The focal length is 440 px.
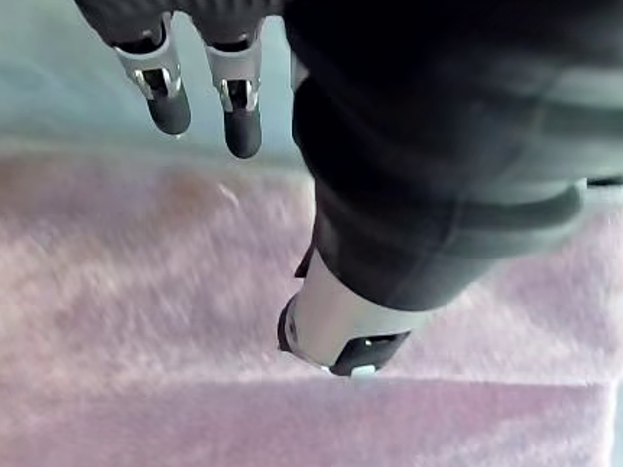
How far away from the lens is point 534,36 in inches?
1.96

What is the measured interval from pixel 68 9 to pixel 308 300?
0.159 m

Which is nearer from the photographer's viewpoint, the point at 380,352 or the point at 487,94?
the point at 487,94

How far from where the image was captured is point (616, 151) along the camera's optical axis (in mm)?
68

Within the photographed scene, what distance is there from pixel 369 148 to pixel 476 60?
0.058 ft

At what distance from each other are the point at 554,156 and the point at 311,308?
0.050 metres

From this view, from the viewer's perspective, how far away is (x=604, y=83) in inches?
2.24

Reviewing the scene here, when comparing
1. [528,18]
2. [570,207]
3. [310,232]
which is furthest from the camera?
[310,232]

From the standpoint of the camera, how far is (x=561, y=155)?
6.3cm

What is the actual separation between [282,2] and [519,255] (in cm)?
5.4

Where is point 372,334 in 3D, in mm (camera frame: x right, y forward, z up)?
(12, 89, -20)

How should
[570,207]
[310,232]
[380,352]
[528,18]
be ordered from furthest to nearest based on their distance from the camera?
[310,232]
[380,352]
[570,207]
[528,18]

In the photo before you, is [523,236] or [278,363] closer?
[523,236]

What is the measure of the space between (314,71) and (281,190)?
11.5cm

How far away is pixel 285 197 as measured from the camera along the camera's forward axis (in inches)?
6.97

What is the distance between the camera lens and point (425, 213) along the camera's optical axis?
6.3 centimetres

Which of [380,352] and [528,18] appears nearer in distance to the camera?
[528,18]

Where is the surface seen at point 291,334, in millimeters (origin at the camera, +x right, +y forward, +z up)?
(-5, 116, -26)

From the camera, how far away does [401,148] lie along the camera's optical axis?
0.061m

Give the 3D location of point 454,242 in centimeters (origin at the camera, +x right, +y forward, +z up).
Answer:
(2.1, 6.4, -0.1)

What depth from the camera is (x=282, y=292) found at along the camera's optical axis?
0.590 ft

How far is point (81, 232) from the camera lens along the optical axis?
166 mm
